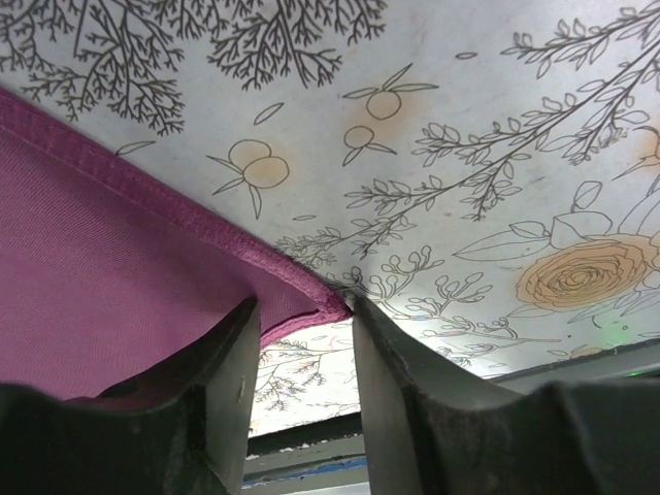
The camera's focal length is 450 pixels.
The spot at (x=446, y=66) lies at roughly 3.3 inches from the camera.
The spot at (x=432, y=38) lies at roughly 3.1 inches from the camera.
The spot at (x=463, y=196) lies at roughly 4.4 inches from the camera.
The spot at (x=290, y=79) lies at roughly 3.3 inches from the camera.
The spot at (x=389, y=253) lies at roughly 5.1 inches from the camera.
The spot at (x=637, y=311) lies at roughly 6.3 inches from the camera.
